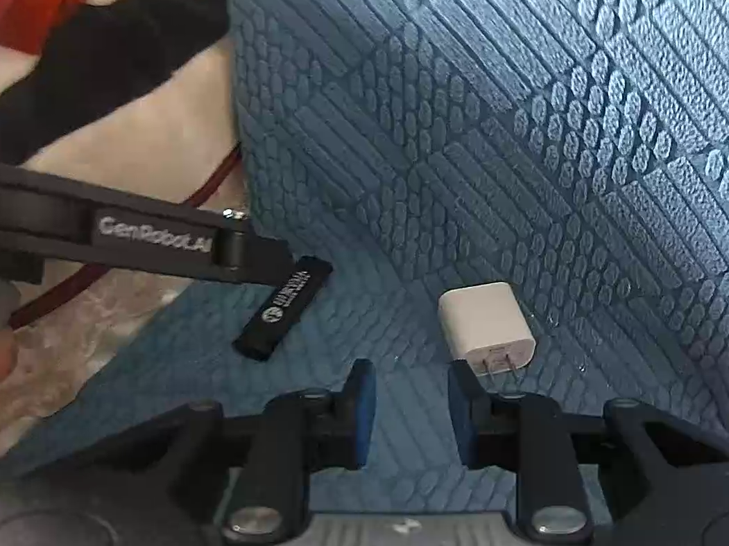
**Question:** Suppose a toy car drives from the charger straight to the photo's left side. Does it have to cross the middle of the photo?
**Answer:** Yes

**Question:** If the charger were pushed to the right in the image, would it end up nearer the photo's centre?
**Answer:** No

